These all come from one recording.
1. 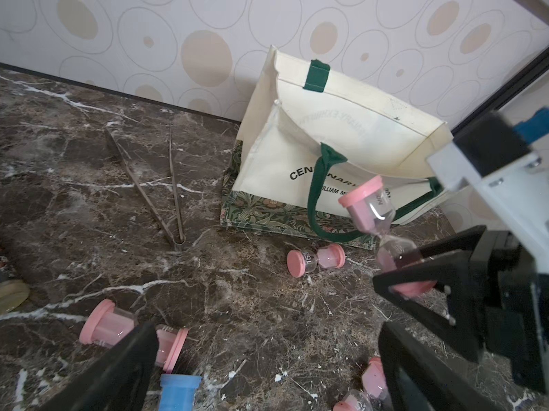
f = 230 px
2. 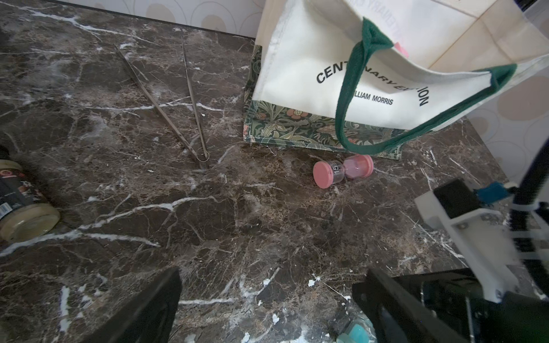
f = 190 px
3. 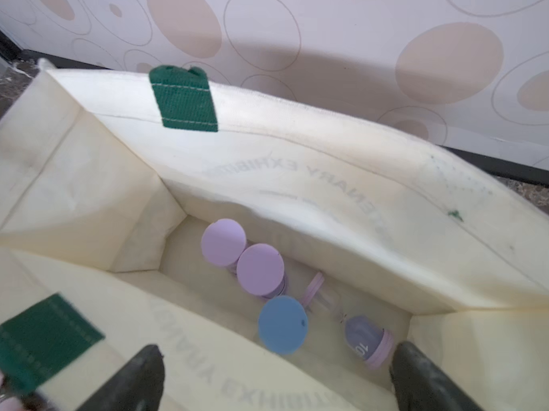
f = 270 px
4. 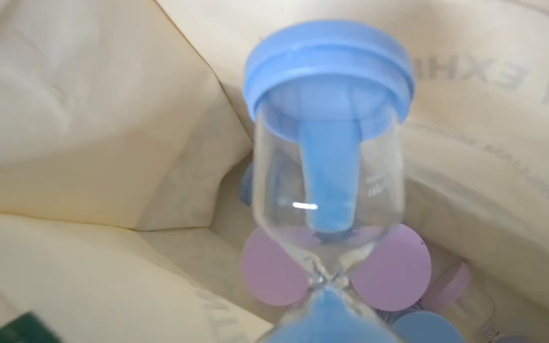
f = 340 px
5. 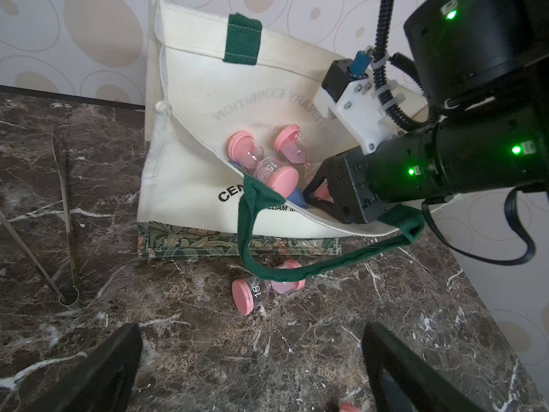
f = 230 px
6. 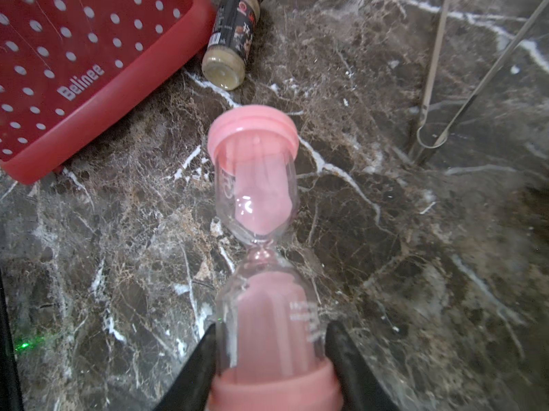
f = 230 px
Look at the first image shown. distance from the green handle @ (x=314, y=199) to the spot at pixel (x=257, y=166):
8.7 cm
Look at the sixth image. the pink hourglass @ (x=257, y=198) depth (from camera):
9.9 cm
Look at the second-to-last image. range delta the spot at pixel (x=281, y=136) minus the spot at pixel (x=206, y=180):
12.5 cm
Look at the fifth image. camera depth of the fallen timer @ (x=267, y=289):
31.5 cm
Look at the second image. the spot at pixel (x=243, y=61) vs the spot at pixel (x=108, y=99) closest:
the spot at pixel (x=108, y=99)
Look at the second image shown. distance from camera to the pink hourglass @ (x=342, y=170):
31.8 cm
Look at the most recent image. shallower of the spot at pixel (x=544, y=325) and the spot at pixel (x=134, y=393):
the spot at pixel (x=544, y=325)
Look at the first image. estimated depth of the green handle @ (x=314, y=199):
30.1 cm
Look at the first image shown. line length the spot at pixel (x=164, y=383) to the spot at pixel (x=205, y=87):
51.8 cm
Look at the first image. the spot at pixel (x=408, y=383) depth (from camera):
8.3 cm
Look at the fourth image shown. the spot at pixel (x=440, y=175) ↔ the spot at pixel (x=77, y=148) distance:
17.9 cm
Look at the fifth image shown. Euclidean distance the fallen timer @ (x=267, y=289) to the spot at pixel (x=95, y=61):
44.3 cm
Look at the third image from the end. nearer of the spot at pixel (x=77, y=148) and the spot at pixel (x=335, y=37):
the spot at pixel (x=335, y=37)
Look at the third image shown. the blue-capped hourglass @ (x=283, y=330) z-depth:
22.8 cm
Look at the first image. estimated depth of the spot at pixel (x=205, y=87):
52.3 cm
